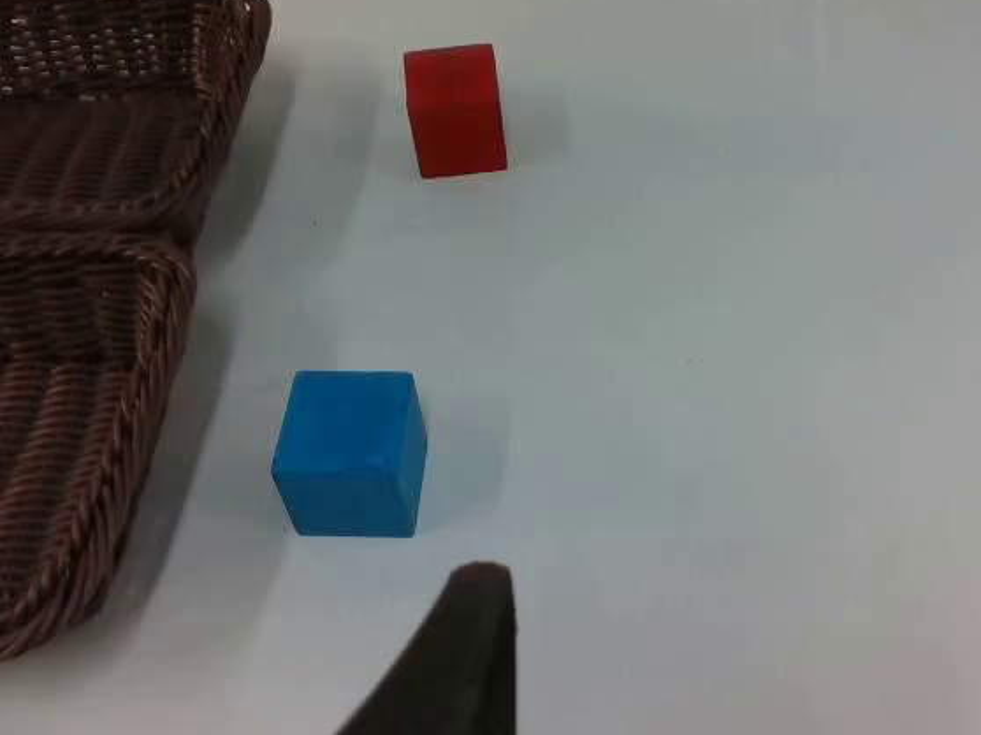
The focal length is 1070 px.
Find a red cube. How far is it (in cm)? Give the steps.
Location: (450, 83)
Edges: (447, 47), (461, 173)
Span in pixels = sqrt((461 - 447)**2 + (173 - 47)**2) = 127 px
Real span ~ 6.7 cm
Distance from the camera = focal length * real span / span in pixels = 1070 * 6.7 / 127 = 56.4 cm
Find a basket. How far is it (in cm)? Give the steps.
Location: (95, 305)
Edges: (97, 234), (97, 607)
Span in pixels = 607 - 234 = 373 px
Real span ~ 16.0 cm
Distance from the camera = focal length * real span / span in pixels = 1070 * 16.0 / 373 = 45.9 cm
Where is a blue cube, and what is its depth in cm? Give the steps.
Location: (348, 454)
Edges: (347, 535), (352, 374)
Span in pixels = sqrt((352 - 347)**2 + (535 - 374)**2) = 161 px
Real span ~ 6.6 cm
Distance from the camera = focal length * real span / span in pixels = 1070 * 6.6 / 161 = 43.9 cm
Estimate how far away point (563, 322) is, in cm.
51.3
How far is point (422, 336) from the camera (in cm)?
51.1
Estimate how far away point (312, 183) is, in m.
0.586
